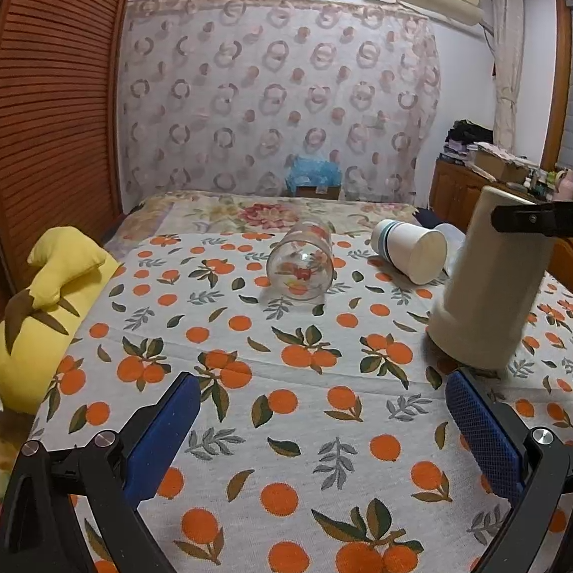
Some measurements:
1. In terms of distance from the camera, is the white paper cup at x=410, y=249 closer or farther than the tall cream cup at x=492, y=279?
farther
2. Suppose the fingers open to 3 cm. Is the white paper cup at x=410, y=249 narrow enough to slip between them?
no
